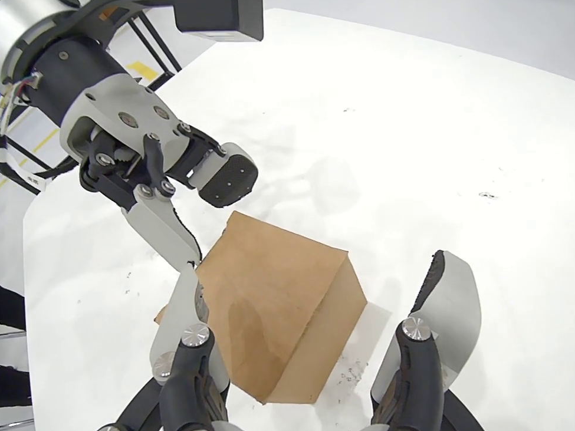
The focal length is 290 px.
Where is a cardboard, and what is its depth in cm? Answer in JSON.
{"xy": [308, 285], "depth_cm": 14.7}
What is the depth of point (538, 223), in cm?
19.0
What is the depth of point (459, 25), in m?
1.24
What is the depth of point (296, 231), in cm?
26.0
